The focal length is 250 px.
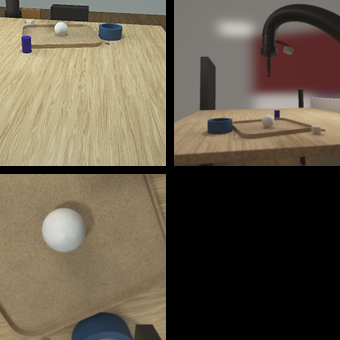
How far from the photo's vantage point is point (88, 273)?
1.262 ft

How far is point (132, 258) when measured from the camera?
15.05 inches

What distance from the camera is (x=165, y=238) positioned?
0.367 m

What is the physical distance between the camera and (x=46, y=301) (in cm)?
39.6

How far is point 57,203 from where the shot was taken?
0.337 meters

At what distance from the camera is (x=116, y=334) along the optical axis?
378 mm

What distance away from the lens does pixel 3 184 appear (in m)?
0.321

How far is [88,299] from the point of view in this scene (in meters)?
0.403

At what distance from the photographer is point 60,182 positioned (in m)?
0.327
